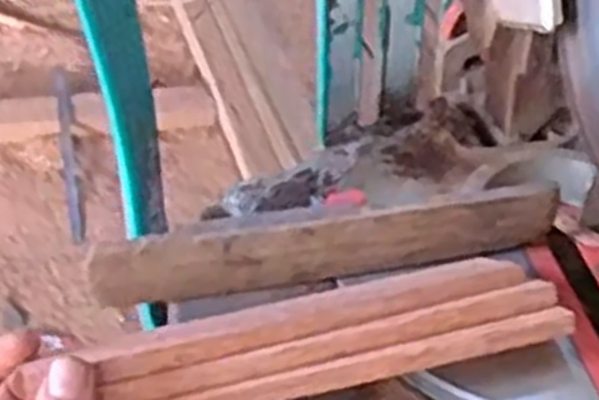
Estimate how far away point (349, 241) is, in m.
0.462
